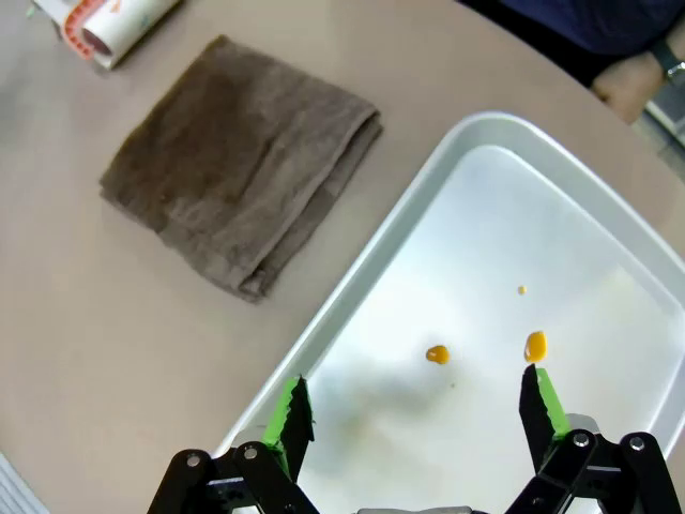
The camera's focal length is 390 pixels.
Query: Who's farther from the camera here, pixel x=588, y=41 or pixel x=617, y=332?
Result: pixel x=588, y=41
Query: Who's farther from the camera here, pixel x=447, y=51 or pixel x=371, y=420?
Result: pixel x=447, y=51
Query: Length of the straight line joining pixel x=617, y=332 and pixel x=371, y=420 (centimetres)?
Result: 20
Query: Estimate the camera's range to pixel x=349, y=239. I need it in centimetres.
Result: 26
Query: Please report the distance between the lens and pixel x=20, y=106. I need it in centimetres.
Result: 29
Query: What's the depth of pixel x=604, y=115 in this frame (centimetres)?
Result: 27
